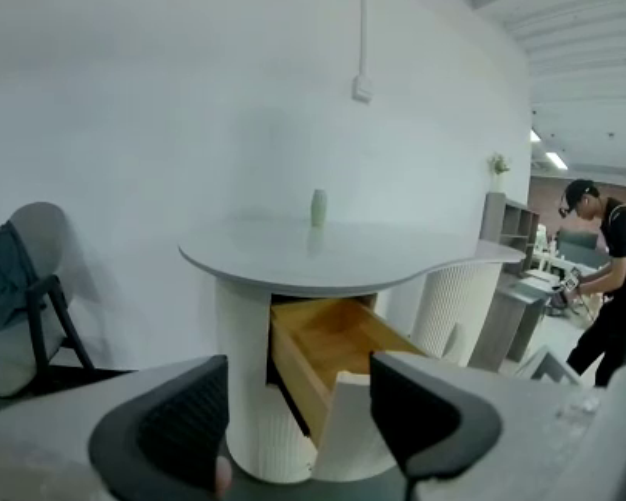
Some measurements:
> am i right that the spot at pixel (x=134, y=387) is further from camera than the spot at pixel (x=279, y=361)
Reply YES or NO.
NO
> am i right that the spot at pixel (x=215, y=90) is further from camera than the spot at pixel (x=457, y=187)
Reply YES or NO.
NO
> am i right that the spot at pixel (x=185, y=352) is further from camera than the spot at pixel (x=178, y=36)
Reply YES or NO.
YES
> What is the distance between the camera and the spot at pixel (x=110, y=148)? Tell me briefly.
The camera sees the spot at pixel (x=110, y=148) at a depth of 55.9 cm.
